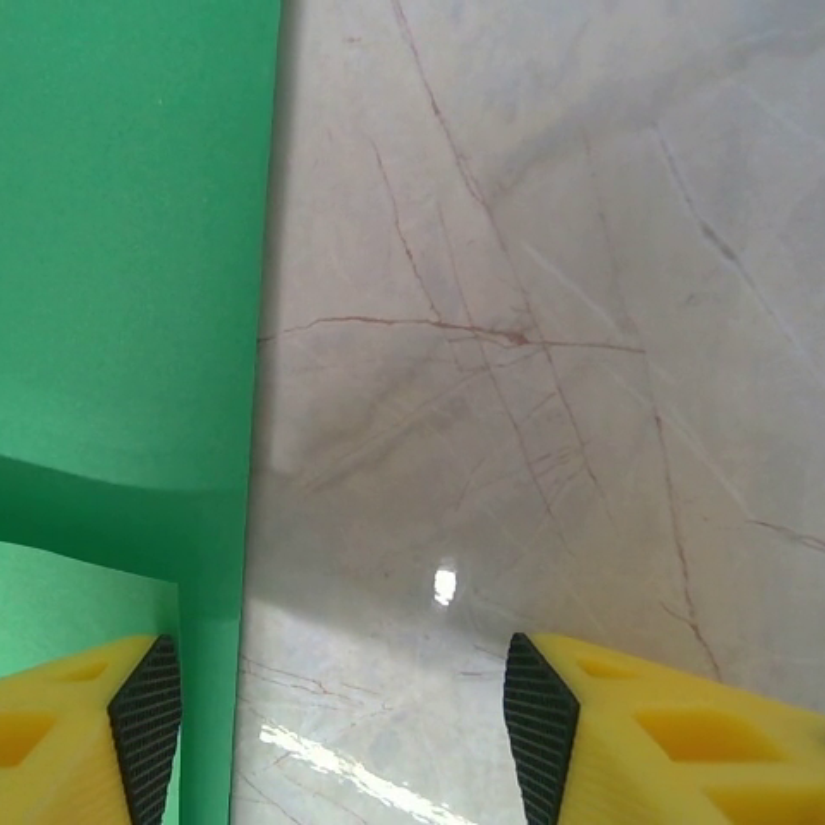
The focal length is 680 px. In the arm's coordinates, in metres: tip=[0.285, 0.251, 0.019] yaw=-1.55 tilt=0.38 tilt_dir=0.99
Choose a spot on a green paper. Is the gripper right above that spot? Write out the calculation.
Green paper: at (26, 179)
Spot straight below the gripper: (360, 634)
Offset right in the image ≈ -0.048 m
Offset up in the image ≈ 0.067 m
Image right, in the arm's axes = (cos(yaw), sin(yaw)) = (cos(-1.55), sin(-1.55)) = (0.021, -1.000)
Image up, in the arm's axes = (-sin(yaw), cos(yaw)) = (1.000, 0.021)
Move = offset right × image right + offset up × image up = -0.048 × (0.021, -1.000) + 0.067 × (1.000, 0.021) = (0.066, 0.049) m
Goal = tip + move = (0.285, 0.251) + (0.066, 0.049) = (0.351, 0.300) m
Length of the move = √(0.066² + 0.049²) = 0.082 m
Lined up (within 0.02 m)? 0.082 ≥ 0.02, so no
